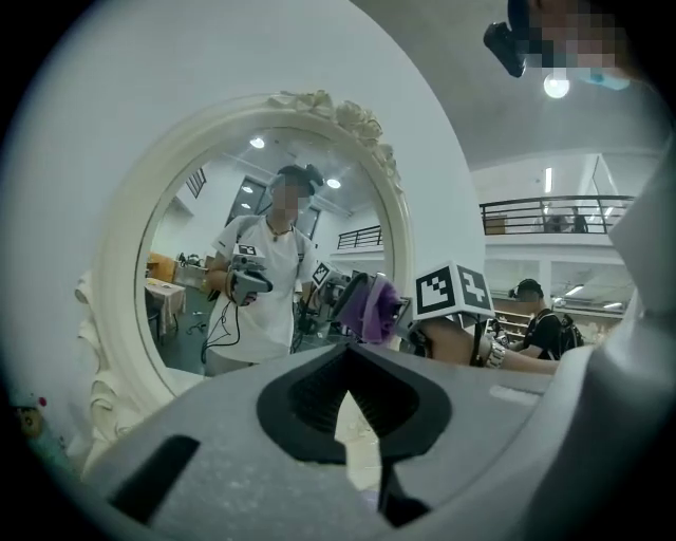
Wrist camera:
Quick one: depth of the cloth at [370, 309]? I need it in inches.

10.8 inches

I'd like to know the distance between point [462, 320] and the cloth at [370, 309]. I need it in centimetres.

14.8 centimetres

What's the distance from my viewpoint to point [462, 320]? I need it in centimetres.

16.6 centimetres

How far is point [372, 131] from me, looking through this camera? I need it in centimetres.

24.6 centimetres

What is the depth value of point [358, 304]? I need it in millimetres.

293 millimetres

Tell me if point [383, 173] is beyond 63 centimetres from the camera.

No

